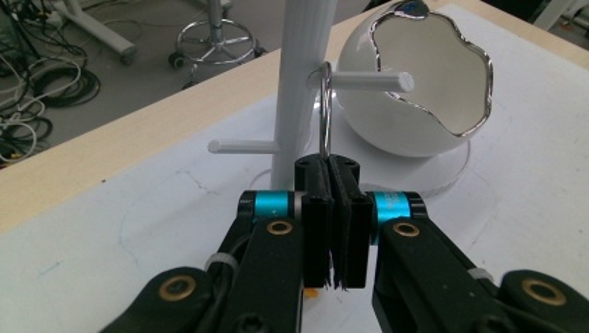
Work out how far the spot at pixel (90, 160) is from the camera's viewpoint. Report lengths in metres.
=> 0.276
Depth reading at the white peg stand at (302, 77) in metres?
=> 0.138
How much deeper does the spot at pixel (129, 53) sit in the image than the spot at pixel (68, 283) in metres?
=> 1.068
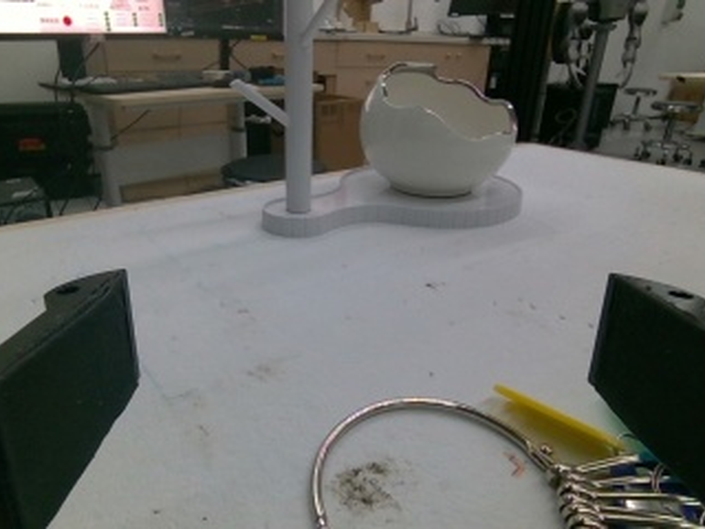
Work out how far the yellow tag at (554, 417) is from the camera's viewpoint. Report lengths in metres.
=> 0.187
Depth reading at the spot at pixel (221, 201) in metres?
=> 0.438
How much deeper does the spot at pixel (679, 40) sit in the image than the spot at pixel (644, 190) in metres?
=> 2.497
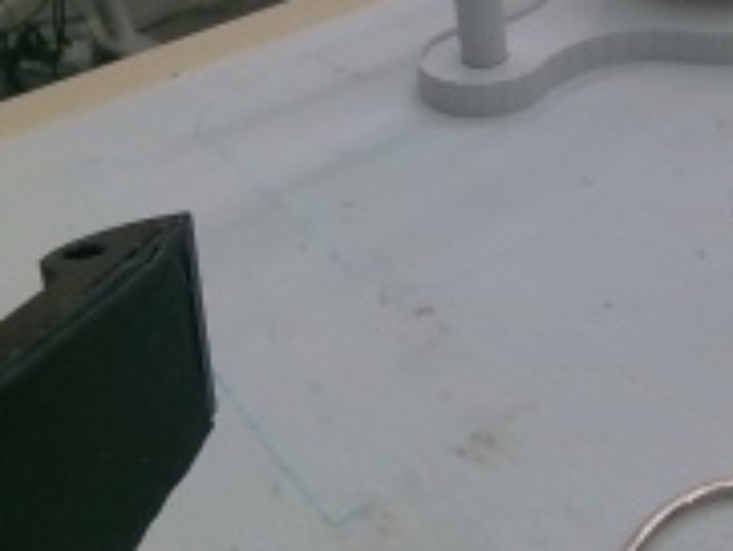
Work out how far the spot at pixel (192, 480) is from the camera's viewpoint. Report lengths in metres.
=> 0.245
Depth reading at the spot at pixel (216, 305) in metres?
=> 0.296
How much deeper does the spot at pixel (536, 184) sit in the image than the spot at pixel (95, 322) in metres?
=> 0.241
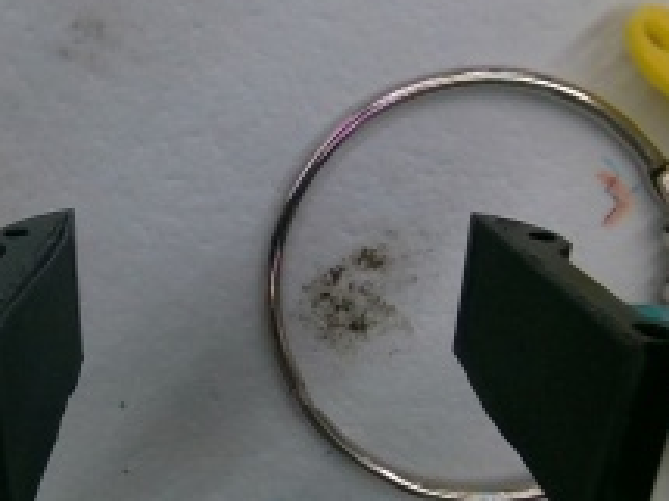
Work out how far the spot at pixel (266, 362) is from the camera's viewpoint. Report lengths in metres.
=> 0.140
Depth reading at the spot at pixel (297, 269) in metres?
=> 0.137
